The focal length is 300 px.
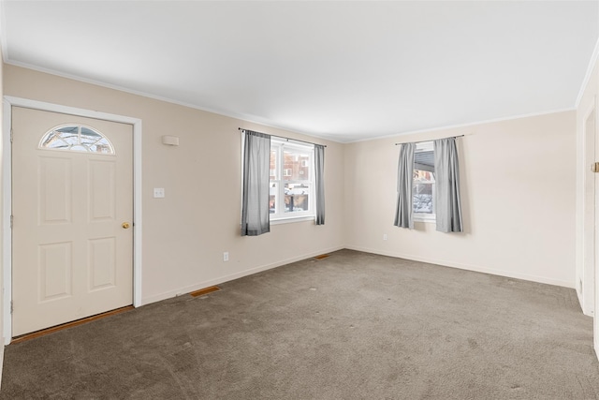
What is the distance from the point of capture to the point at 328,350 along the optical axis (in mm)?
2443

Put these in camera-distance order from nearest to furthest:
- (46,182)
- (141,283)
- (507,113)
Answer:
(46,182) < (141,283) < (507,113)

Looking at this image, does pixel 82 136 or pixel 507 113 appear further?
pixel 507 113

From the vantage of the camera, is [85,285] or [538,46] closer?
[538,46]

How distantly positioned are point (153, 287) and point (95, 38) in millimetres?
2568

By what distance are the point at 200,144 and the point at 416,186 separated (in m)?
3.87

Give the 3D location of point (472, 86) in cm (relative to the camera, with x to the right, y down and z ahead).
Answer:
(185, -121, 318)

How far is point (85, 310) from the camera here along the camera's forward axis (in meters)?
3.04

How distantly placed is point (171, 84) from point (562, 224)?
5225 mm

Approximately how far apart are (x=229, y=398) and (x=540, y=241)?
179 inches

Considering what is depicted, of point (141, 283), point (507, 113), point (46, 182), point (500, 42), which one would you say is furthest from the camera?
point (507, 113)

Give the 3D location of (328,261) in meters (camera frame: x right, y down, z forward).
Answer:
(0.54, 1.12, 5.39)

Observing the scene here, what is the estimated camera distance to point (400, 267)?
16.4 feet

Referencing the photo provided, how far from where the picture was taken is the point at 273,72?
2811 millimetres

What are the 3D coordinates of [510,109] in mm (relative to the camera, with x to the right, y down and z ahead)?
(2848, -1225, 4008)

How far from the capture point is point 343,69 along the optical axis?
2744mm

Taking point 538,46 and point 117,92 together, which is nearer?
point 538,46

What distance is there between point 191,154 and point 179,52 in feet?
5.17

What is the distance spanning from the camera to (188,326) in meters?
2.87

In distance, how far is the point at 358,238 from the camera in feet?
20.7

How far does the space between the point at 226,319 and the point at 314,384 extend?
1294 mm

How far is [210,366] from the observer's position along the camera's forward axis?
222 cm

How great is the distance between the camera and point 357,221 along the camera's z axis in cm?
629
